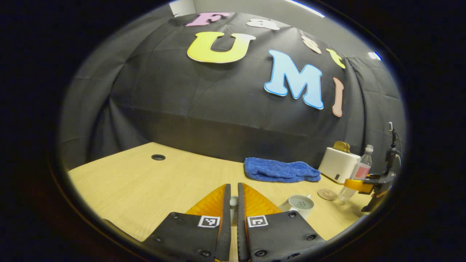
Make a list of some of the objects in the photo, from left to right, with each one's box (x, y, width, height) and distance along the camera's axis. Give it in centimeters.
1. blue towel: [244, 157, 77, 26]; 41.4 cm
2. blue letter M: [264, 50, 60, 60]; 50.0 cm

